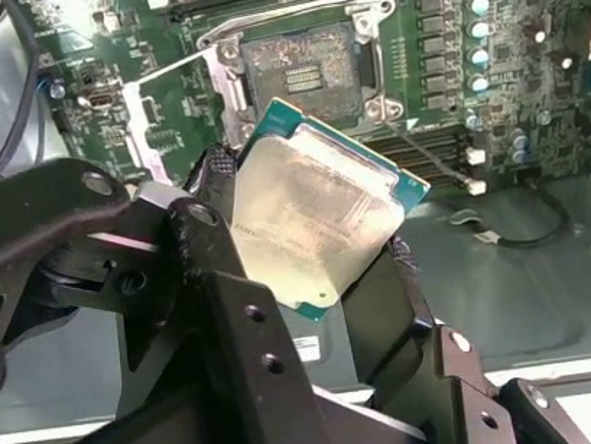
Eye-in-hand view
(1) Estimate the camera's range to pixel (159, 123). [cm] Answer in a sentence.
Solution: The picture puts pixel (159, 123) at a depth of 32.7 centimetres.
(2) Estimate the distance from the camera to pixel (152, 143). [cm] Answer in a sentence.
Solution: In camera coordinates, pixel (152, 143) has a depth of 33.3 centimetres.
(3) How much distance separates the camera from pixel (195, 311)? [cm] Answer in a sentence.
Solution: Pixel (195, 311) has a depth from the camera of 8.7 centimetres.
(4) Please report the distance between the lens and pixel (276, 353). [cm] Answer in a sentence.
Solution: The camera sees pixel (276, 353) at a depth of 8.0 centimetres.
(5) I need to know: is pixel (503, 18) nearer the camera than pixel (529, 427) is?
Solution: no
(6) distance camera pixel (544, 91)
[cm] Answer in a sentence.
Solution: The camera is separated from pixel (544, 91) by 32.4 centimetres.
